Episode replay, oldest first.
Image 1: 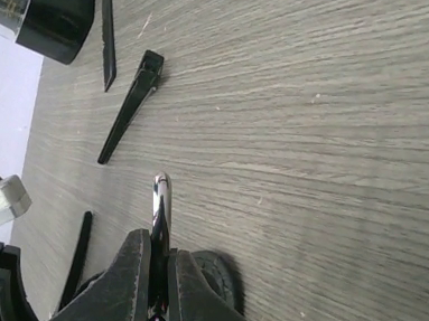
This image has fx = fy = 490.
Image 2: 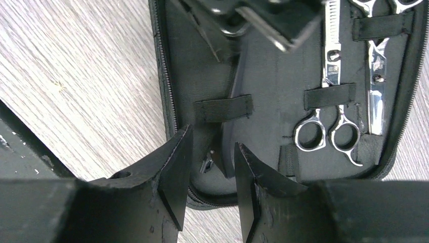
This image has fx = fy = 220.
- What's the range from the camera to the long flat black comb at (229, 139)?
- 6.7 in, roughly.
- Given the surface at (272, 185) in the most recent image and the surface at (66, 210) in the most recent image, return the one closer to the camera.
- It looks like the surface at (66, 210) in the most recent image is nearer.
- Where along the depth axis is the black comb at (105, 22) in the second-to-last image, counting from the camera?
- About 18.2 in.
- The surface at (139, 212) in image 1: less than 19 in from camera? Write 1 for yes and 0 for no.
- 1
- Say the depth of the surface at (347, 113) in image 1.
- It's about 7.0 in away.
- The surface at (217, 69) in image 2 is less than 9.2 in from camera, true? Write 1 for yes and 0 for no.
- 1
